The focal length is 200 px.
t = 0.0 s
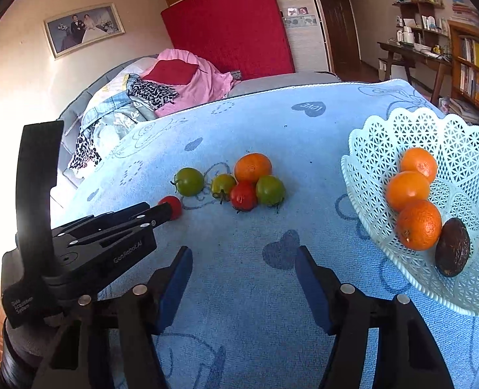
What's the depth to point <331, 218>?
About 16.5 centimetres
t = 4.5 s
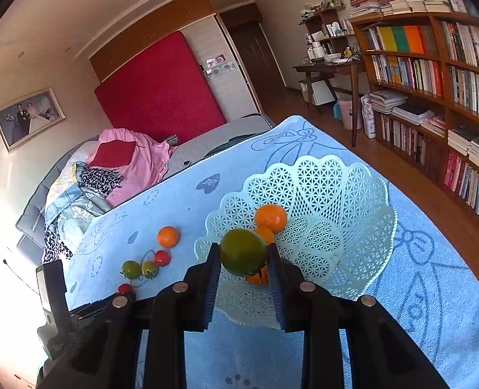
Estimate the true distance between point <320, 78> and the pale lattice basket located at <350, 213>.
About 275.6 centimetres
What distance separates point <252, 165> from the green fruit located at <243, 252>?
About 33.3 centimetres
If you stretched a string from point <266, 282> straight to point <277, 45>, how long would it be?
About 512.3 centimetres
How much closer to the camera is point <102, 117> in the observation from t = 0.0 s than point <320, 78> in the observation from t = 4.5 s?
130.9 centimetres
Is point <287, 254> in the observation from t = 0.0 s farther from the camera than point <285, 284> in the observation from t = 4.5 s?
Yep
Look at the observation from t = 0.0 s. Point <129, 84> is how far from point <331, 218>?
About 159.8 centimetres
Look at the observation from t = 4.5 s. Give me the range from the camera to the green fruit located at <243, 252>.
About 10.5 centimetres
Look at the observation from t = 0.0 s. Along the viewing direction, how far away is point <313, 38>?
About 225.3 centimetres
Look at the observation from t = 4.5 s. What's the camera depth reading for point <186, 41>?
About 229.5 centimetres
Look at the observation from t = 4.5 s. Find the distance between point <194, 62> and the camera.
About 245.0 centimetres
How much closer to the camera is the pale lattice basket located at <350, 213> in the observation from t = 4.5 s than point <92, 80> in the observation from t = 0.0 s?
122.7 centimetres
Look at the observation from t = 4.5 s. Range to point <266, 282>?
About 18.7 centimetres
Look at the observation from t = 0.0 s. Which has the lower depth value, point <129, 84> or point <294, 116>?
Point <294, 116>
